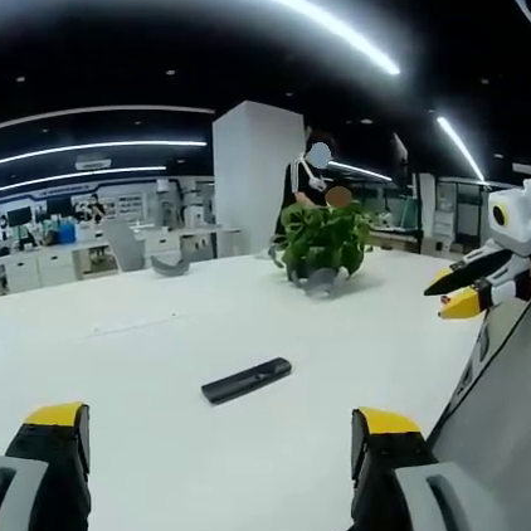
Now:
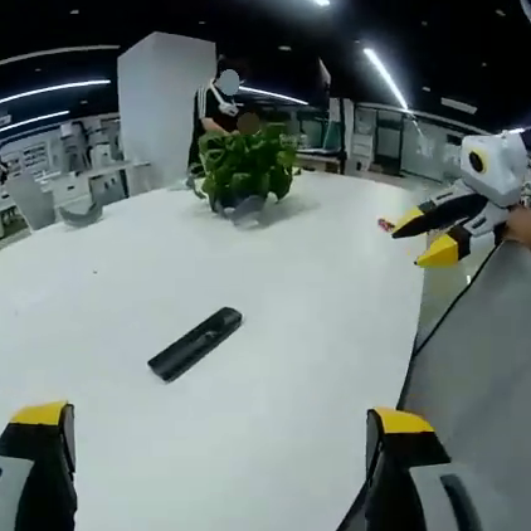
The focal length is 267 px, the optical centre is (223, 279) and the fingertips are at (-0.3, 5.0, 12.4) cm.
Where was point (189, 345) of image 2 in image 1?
[240, 380]
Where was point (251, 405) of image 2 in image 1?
[279, 435]
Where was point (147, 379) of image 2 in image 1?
[196, 402]
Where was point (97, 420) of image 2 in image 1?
[140, 429]
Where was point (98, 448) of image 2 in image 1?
[132, 452]
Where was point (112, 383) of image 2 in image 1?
[165, 399]
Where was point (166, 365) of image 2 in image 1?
[217, 392]
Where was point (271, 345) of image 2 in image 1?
[311, 392]
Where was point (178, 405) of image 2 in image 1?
[219, 427]
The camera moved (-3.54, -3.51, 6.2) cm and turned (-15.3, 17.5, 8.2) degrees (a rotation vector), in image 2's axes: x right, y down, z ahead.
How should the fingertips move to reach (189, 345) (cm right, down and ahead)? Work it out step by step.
Match in image 1: (240, 380)
Lens distortion: too large to triangulate
Estimated depth ≈ 34.2 cm
Right of the camera ≈ -4.4 cm
Down from the camera ≈ 8.7 cm
Offset = (right, down, depth) - fingertips = (-4.4, 8.7, 34.2) - (-0.3, 5.0, 12.4) = (-4.1, 3.7, 21.8) cm
Between the fingers? no
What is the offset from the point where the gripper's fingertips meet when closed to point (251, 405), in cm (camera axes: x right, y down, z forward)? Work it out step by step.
Match in image 1: (279, 435)
Lens distortion: too large to triangulate
Estimated depth ≈ 27.0 cm
Right of the camera ≈ 3.1 cm
Down from the camera ≈ 14.0 cm
Offset = (right, down, depth) - fingertips = (3.1, 14.0, 27.0) - (-0.3, 5.0, 12.4) = (3.4, 9.0, 14.6) cm
Between the fingers? no
